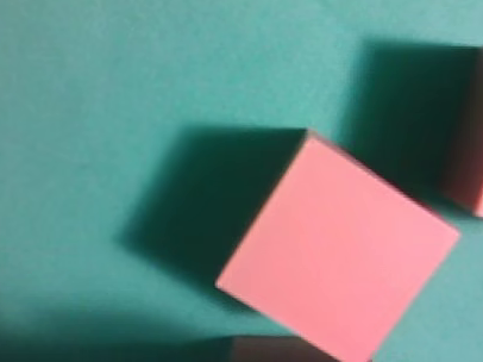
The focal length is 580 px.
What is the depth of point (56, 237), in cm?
12.9
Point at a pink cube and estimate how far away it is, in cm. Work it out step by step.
Position in the image: (337, 249)
Endpoints: (261, 207), (410, 302)
Apparent span = √((410 - 261)² + (302 - 207)²) = 177 px
Real span ≈ 3.0 cm
Distance from the camera = focal length × real span / apparent span = 580 × 3.0 / 177 = 9.8 cm
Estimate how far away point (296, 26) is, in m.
0.120
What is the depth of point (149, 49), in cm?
12.1
